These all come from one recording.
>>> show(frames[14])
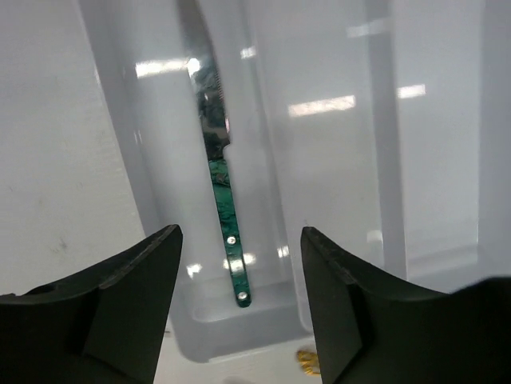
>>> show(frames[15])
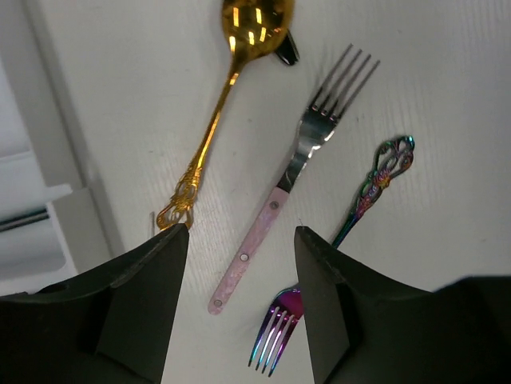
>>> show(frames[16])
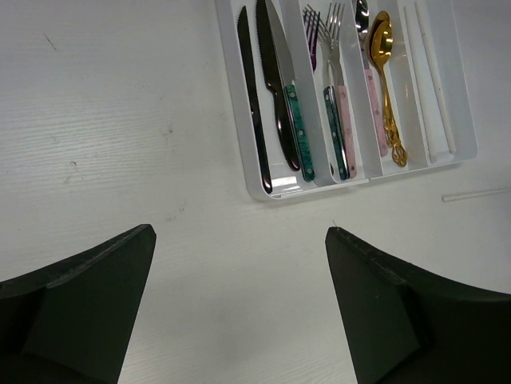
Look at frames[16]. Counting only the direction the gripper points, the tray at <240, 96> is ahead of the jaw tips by 21.8 cm.
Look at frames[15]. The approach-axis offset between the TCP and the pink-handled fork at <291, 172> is 7.0 cm.
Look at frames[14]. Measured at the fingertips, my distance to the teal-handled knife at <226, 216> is 7.0 cm.
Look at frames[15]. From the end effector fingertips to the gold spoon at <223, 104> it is 10.0 cm.
